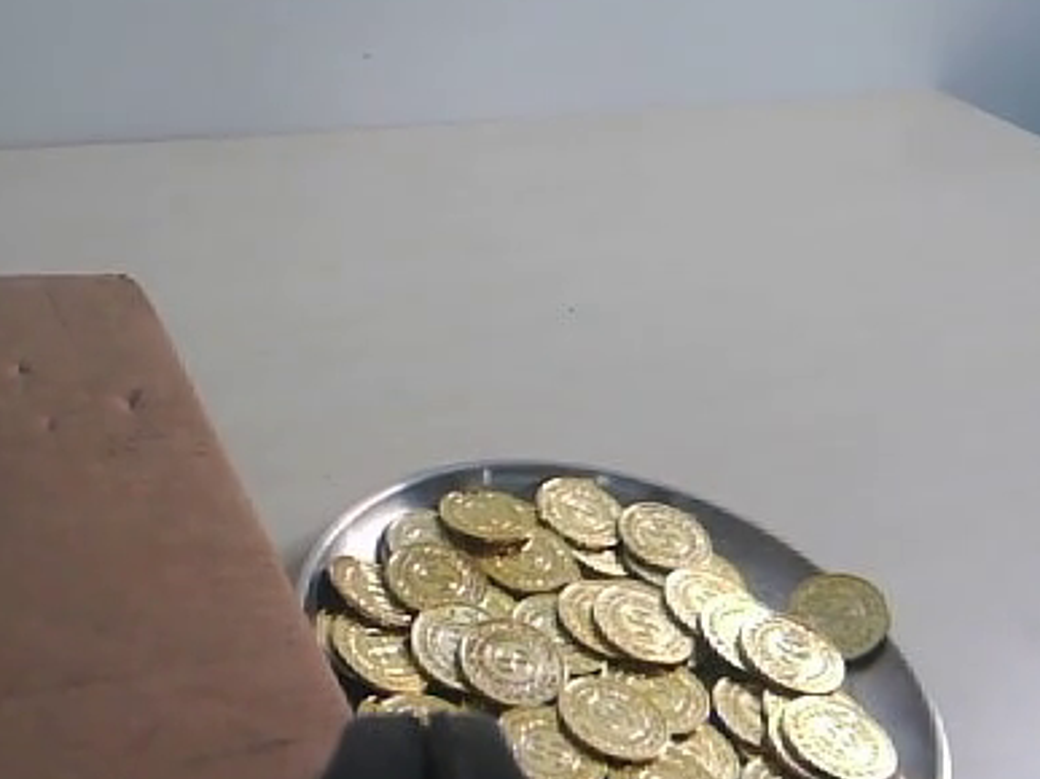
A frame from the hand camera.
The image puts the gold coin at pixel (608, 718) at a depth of 39.6 centimetres.
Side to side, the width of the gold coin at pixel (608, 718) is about 3.4 centimetres.
